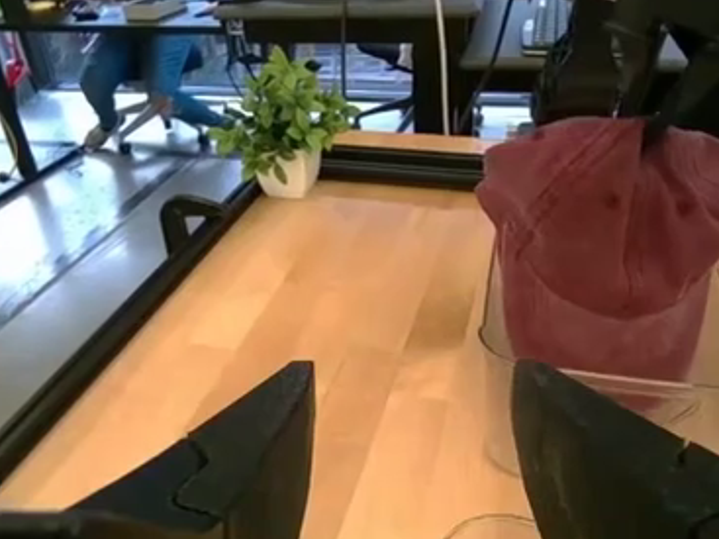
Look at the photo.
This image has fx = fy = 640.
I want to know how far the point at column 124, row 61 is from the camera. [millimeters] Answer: About 2858mm
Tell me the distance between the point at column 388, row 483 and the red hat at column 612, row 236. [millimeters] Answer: About 220mm
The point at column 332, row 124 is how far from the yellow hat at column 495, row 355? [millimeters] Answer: No yellow hat in this image
